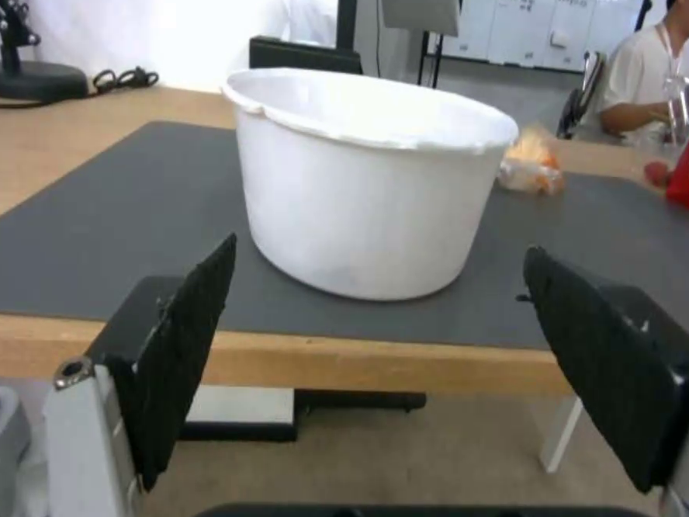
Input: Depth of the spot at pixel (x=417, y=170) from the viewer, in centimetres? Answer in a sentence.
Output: The depth of the spot at pixel (x=417, y=170) is 23.9 cm.
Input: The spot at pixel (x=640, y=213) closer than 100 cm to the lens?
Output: Yes.
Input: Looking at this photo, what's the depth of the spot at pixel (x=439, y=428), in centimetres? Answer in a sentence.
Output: Relative to the camera, the spot at pixel (x=439, y=428) sits at a depth of 125.9 cm.
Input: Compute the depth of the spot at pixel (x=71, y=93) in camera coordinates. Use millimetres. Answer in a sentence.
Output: The spot at pixel (x=71, y=93) appears at a camera distance of 629 mm.
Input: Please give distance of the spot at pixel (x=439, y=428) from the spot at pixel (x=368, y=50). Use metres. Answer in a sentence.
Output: The spot at pixel (x=368, y=50) lies at a distance from the spot at pixel (x=439, y=428) of about 2.230 m.
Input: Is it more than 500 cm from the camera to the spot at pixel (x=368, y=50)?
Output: No.
